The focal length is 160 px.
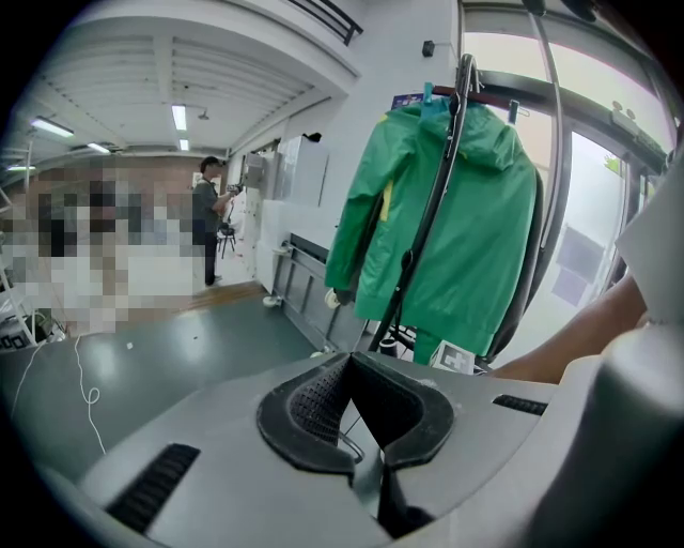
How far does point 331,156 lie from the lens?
5.115 ft

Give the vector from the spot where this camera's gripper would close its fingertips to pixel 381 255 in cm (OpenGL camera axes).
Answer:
(8.5, 9.9, -30.0)

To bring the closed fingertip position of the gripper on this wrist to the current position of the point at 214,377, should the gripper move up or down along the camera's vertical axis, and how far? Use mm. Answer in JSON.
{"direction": "down", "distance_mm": 624}

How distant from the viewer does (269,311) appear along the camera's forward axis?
1.514 meters

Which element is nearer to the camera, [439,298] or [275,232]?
[439,298]

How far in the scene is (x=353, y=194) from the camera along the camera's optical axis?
14.75 inches

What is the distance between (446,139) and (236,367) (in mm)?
1443

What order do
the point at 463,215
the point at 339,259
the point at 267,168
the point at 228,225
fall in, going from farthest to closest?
the point at 228,225
the point at 267,168
the point at 339,259
the point at 463,215

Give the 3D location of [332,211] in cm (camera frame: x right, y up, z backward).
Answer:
(-13.1, 65.4, -164.4)

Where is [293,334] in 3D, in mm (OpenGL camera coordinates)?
(-450, -533, -1312)

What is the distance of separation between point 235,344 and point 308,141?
1969 mm

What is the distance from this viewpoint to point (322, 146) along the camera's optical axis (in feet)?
4.813

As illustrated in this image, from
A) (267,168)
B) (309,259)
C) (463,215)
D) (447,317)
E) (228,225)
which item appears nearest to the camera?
(463,215)

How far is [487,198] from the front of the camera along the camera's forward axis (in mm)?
284

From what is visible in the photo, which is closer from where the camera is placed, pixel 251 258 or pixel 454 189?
pixel 454 189

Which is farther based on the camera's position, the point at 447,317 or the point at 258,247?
the point at 258,247

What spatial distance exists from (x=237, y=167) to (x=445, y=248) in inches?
223.12

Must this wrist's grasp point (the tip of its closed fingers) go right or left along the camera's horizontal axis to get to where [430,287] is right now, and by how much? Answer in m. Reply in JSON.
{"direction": "right", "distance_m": 0.211}

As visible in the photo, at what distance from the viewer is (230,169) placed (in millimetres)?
4186

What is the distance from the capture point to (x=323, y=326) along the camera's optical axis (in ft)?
3.973

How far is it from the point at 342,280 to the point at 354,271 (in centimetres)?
5.8

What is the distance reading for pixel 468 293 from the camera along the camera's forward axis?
0.343 m

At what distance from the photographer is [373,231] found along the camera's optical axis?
1.500 ft

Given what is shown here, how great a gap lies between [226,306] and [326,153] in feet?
6.431

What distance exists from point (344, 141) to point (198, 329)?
7.486 feet

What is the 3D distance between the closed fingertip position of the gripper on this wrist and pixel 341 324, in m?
1.035

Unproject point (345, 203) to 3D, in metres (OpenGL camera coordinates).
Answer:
(0.001, 0.175, -0.390)
